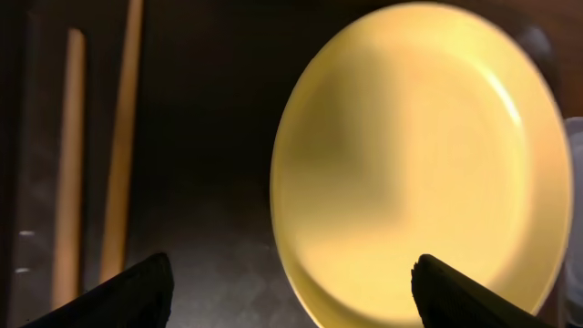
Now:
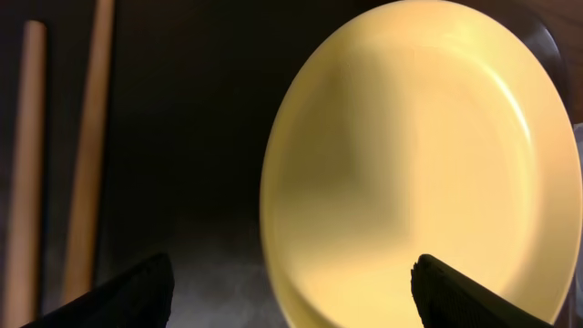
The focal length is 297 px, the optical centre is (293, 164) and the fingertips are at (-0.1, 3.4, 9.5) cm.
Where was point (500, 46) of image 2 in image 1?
[491, 47]
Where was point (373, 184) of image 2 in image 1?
[370, 169]
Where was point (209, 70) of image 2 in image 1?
[224, 69]
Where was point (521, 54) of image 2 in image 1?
[513, 53]
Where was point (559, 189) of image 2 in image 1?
[549, 184]
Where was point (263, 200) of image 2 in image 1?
[272, 178]
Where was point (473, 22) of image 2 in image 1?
[468, 24]
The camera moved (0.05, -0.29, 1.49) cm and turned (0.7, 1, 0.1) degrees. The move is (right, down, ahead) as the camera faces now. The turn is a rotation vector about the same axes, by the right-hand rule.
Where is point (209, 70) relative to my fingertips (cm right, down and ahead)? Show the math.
Same point in image 1: (224, 69)
Lens distortion: small
Corrected for the turn = (224, 69) rotated by (-0.7, -1, -0.1) degrees = (219, 73)
Shift in x = 219 − 209 = 10 px
Pixels from centre = 219 − 293 = -74 px
Depth = (focal length × move right − pixels from centre × move ahead) ÷ shift = (297 × 0.05 − (-74) × 1.49) ÷ 10 = (14.85 − (-110.26)) ÷ 10 = 125.11 ÷ 10 = 12.5 cm
Right of the camera = (x − centre x) × depth ÷ focal length = (209 − 293) × 12.5 ÷ 297 = -3.5 cm
Down from the camera = (y − centre y) × depth ÷ focal length = (70 − 164) × 12.5 ÷ 297 = -4.0 cm
From the fingertips = (right, down, depth) − fingertips = (-3.5, -4.0, 12.5) − (-0.1, 3.4, 9.5) = (-3.4, -7.4, 3.0) cm
Between the fingers? no
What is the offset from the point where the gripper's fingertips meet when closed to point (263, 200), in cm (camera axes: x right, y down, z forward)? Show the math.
Same point in image 1: (272, 178)
Lens distortion: small, but the shift is too small to rely on once the turn is undone
Depth by eye ≈ 11.4 cm
Right of the camera = (x − centre x) × depth ÷ focal length = (263 − 293) × 11.4 ÷ 297 = -1.2 cm
Down from the camera = (y − centre y) × depth ÷ focal length = (200 − 164) × 11.4 ÷ 297 = 1.4 cm
From the fingertips = (right, down, depth) − fingertips = (-1.2, 1.4, 11.4) − (-0.1, 3.4, 9.5) = (-1.1, -2.0, 1.9) cm
Between the fingers? no
